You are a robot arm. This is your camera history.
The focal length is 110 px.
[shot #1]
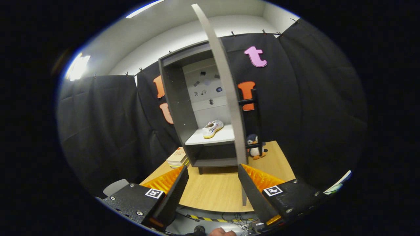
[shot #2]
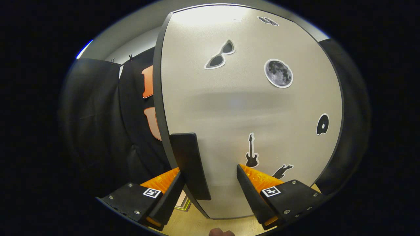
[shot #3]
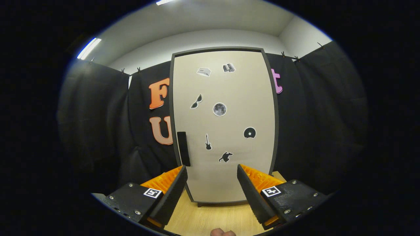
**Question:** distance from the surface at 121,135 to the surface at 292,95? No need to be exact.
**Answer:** 1721 mm

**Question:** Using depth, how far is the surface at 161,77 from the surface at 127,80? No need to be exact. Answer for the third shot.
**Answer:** 502 mm

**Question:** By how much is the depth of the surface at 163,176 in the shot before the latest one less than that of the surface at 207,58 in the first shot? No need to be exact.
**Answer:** 543 mm

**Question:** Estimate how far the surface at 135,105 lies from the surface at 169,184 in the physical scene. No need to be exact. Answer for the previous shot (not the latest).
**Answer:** 810 mm

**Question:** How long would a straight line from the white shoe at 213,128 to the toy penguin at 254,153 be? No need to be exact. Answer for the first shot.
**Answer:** 403 mm

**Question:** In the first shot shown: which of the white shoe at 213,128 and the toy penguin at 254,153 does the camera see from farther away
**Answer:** the toy penguin

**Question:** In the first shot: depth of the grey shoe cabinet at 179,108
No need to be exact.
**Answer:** 644 mm

